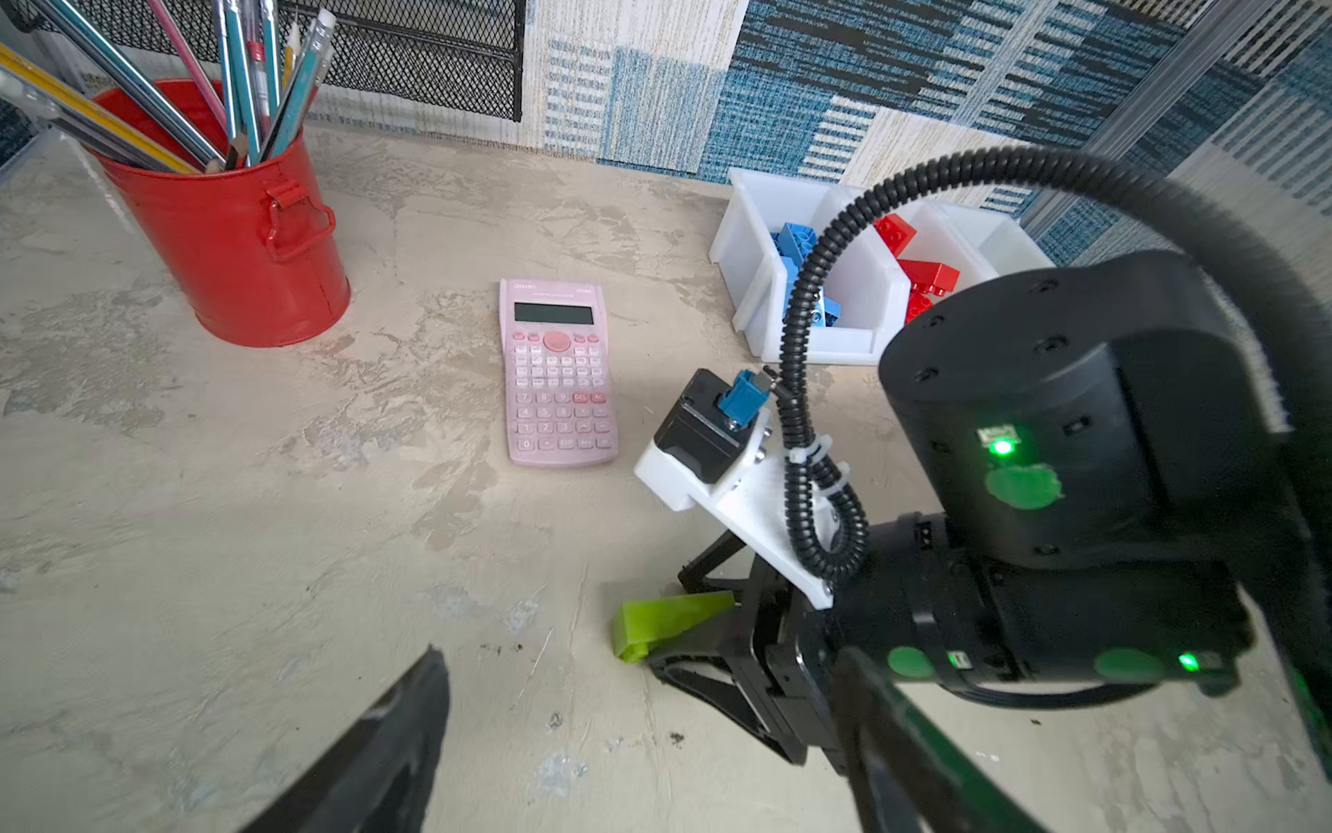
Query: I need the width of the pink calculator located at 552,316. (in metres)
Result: Looks like 0.07 metres.
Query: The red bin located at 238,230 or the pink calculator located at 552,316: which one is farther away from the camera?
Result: The pink calculator, by depth.
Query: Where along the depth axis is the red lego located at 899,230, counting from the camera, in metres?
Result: Its depth is about 0.48 metres.
